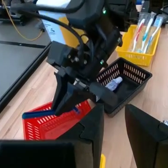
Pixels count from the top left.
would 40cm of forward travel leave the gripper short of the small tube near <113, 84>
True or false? false
